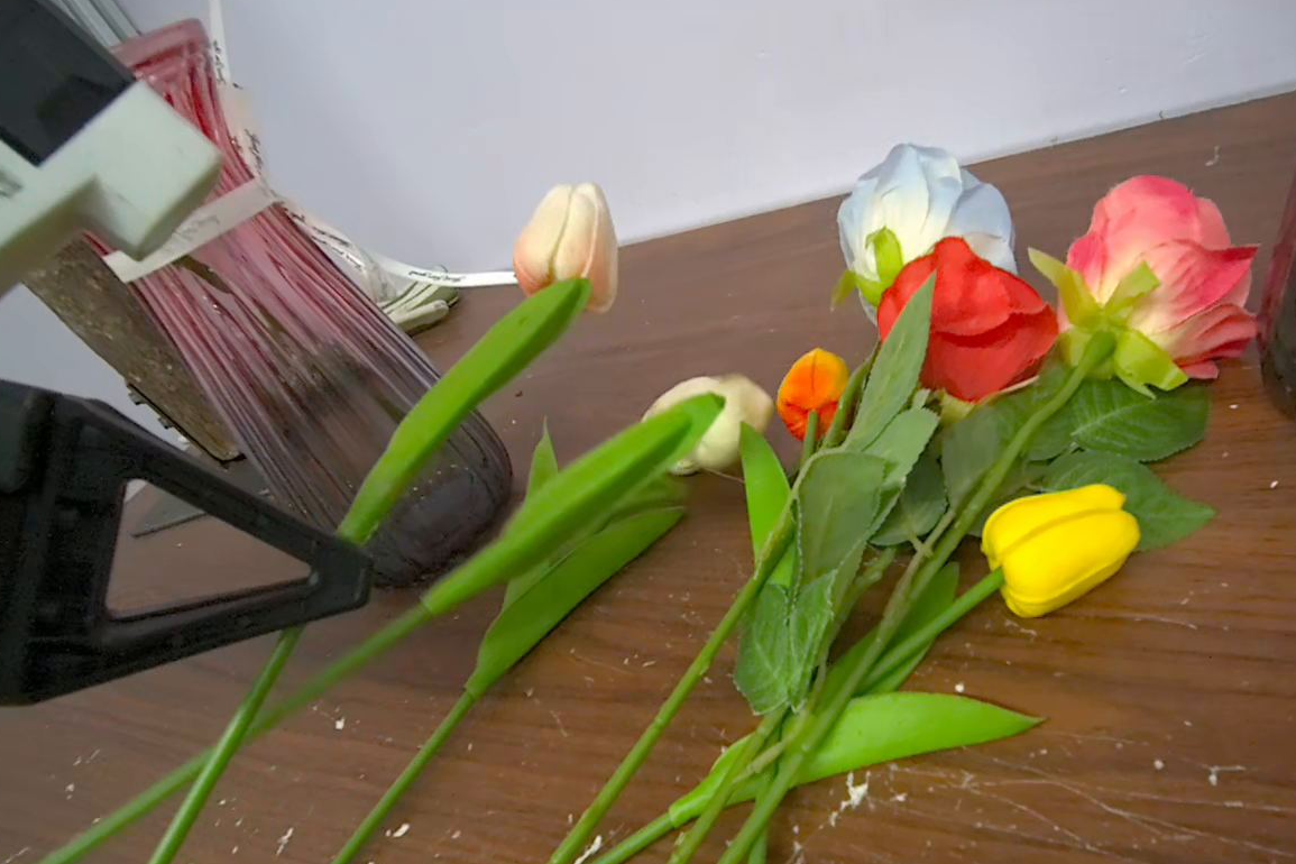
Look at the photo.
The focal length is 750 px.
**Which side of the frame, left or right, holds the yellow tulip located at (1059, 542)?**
Right

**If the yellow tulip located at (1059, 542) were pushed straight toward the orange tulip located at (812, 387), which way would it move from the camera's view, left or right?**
Left

